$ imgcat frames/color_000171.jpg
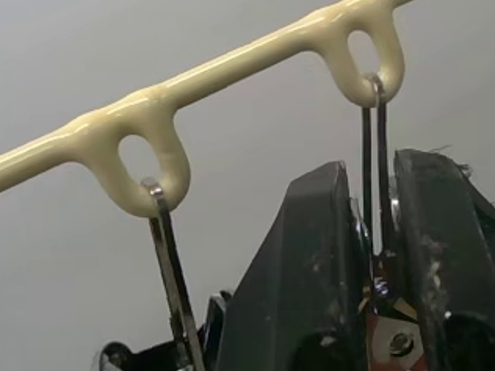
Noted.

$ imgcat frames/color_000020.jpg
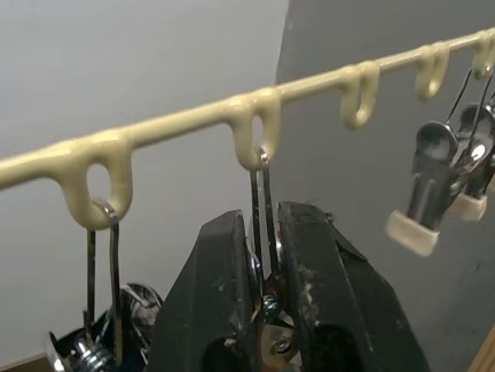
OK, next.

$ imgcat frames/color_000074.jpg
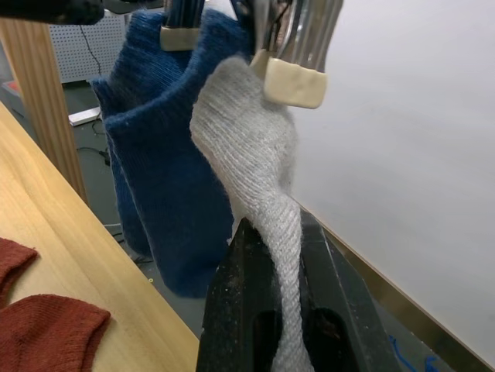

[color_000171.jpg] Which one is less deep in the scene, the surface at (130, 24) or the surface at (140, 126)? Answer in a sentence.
The surface at (140, 126) is nearer the lens.
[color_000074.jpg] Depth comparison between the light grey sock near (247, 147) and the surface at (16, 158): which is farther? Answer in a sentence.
I think the surface at (16, 158).
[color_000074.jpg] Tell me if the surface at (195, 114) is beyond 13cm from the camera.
no
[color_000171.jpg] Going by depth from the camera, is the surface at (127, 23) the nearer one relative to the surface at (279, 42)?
no
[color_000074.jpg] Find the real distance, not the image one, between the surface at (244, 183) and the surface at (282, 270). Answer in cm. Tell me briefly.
Just about 2.3cm.
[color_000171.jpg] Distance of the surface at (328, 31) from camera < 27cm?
yes
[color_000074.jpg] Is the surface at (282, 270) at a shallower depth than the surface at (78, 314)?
yes
